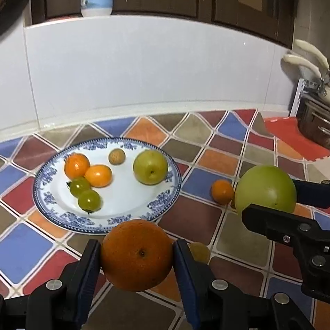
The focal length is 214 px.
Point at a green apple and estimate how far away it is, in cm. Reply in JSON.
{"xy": [150, 167], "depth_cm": 28.4}
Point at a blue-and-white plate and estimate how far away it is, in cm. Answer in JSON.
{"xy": [55, 204], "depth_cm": 26.9}
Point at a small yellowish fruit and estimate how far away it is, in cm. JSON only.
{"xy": [199, 252], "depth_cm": 20.0}
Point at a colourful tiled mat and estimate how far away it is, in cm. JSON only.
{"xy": [17, 250], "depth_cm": 22.2}
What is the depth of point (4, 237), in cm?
23.5
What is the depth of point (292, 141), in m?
0.450
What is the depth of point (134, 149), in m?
0.373
